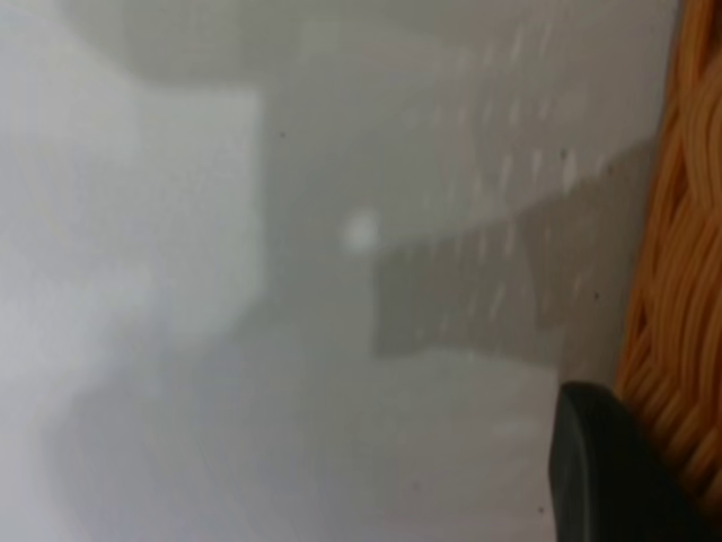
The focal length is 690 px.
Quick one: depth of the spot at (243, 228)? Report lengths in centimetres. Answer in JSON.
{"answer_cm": 13.2}
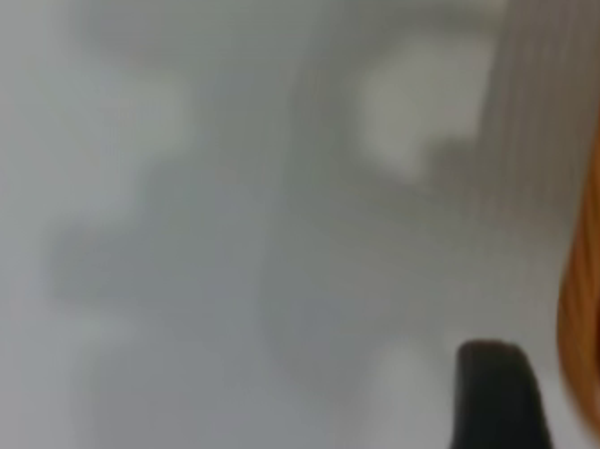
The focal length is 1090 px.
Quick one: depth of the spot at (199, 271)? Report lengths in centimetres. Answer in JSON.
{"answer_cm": 33.6}
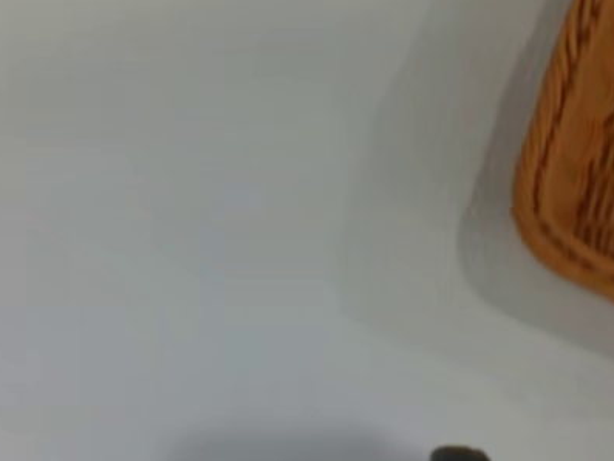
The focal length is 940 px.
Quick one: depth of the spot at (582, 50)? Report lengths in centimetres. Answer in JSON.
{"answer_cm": 37.4}
